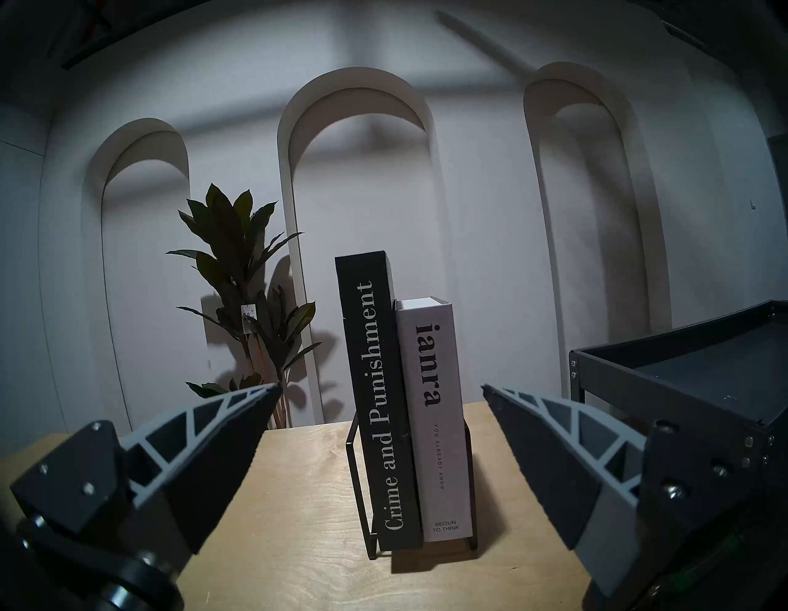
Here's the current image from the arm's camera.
Measuring horizontal pixel position from the image's left edge, is the taller black book at column 362, row 274 nearer to that edge than the plant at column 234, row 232?
A) no
B) yes
A
In a mirrored, selfie-style preview of this shot, which way from the plant is the taller black book at column 362, row 274: right or left?
A) right
B) left
B
If the lens is focused on the plant, should I tell the photographer to turn the focus farther or nearer to sharpen the taller black book at column 362, row 274?
A) farther
B) nearer
B
If the pale grey-white book at column 425, row 321 and the plant swapped places, would the pale grey-white book at column 425, row 321 look bigger to the camera afterward?
A) yes
B) no
B
